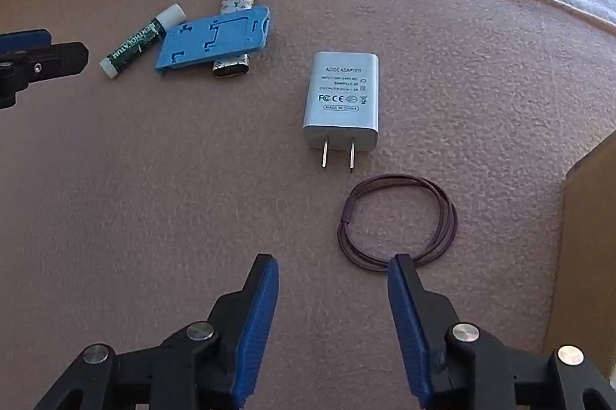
If the green-and-white cylindrical tube started tipping sideways toward the white rectangular wall charger, which side of the green-and-white cylindrical tube, left or right as the camera sees it, would need a brace? right
Scanning this photo from bottom to top, which do you reach first, the white rectangular wall charger or the green-and-white cylindrical tube? the white rectangular wall charger
To tow the green-and-white cylindrical tube farther from the white rectangular wall charger, which way should the robot drag it, left or right? left
